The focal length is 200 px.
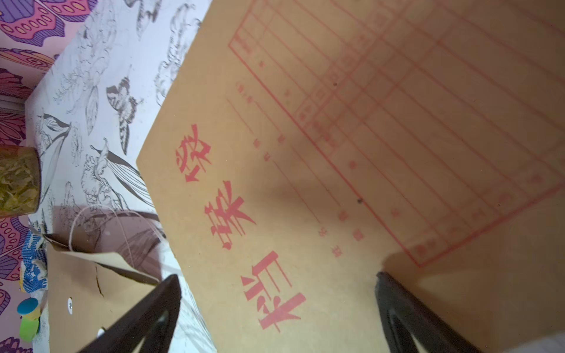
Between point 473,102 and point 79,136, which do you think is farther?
point 79,136

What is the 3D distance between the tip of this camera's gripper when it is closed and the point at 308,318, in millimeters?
40

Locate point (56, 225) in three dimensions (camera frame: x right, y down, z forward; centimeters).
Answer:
(-41.6, 9.2, 37.3)

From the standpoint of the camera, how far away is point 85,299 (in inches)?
11.13

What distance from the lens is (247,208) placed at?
140mm

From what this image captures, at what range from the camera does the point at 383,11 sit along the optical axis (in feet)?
0.317

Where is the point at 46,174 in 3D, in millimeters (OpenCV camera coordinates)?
(-476, 3, 408)

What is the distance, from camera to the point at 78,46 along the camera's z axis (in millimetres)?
310

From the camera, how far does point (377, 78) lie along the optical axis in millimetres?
98

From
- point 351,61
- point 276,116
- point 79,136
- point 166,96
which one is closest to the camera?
point 351,61

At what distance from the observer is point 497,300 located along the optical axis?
0.077m

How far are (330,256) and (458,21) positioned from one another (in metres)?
0.116

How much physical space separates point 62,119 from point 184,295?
394mm

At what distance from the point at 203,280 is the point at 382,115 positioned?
0.555 feet

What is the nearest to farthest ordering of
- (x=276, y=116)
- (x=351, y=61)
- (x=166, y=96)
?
(x=351, y=61) < (x=276, y=116) < (x=166, y=96)

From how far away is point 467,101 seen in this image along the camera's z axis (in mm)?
82

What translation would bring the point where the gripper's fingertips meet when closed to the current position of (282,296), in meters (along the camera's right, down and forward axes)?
(0.002, 0.022, 0.031)

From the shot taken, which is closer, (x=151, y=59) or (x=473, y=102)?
(x=473, y=102)

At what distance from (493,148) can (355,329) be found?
3.89 inches

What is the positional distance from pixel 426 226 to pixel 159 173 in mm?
212

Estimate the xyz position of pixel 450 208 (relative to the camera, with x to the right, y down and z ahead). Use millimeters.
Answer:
(74, 14, 84)

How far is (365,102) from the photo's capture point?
10.1cm

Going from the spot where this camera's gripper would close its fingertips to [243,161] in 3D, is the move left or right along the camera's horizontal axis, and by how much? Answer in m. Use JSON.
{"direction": "left", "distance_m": 0.025}

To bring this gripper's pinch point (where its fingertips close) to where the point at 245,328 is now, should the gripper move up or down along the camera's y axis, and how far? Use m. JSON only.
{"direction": "down", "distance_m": 0.052}

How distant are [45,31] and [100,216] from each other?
1.098 ft

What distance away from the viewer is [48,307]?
377 millimetres

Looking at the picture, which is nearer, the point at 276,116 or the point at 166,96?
the point at 276,116
